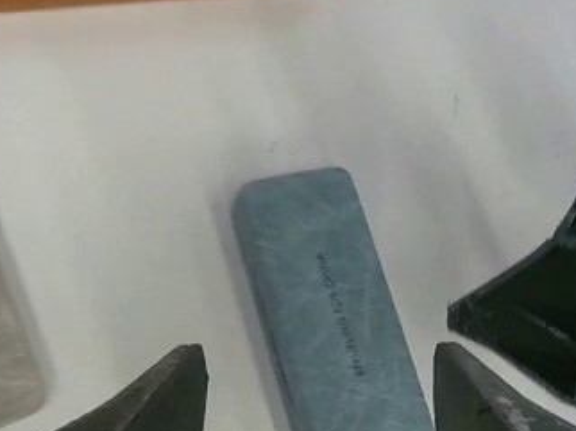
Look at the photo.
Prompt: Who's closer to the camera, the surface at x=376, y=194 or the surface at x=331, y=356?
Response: the surface at x=331, y=356

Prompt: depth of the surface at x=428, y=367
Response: 398 millimetres

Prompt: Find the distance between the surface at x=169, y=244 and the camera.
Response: 379 millimetres

